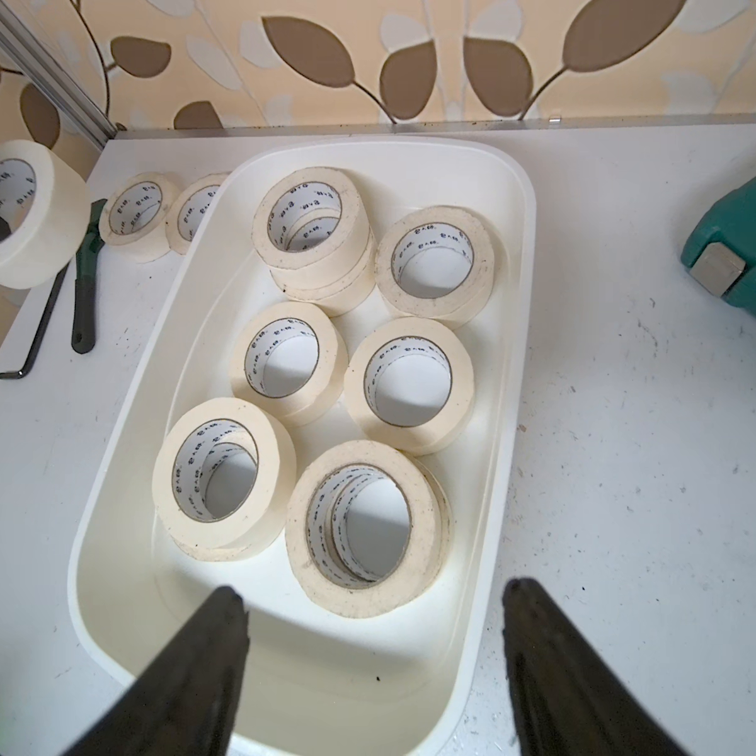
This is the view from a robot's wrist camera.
Operator: which way in the cam pic up or down so the jaws face the cream masking-tape roll near (19, 179)
Tell me briefly.
Robot: Move up in the image.
Operator: Is the target, the shallow white plastic tub near (351, 686), left or right of where the fingers are? Tell me briefly.
Robot: Left, that's it.
Operator: gripper has to go right for the cream masking-tape roll near (19, 179)? Yes or no?
Robot: no
Operator: How far ahead, along the approach direction, is the shallow white plastic tub near (351, 686) from the gripper fingers? Tell me briefly.
Robot: The shallow white plastic tub near (351, 686) is 137 millimetres ahead.
Operator: What is the depth gap between the gripper fingertips and the cream masking-tape roll near (19, 179), along the approach direction only? Tell me briefly.
Robot: 310 millimetres forward.
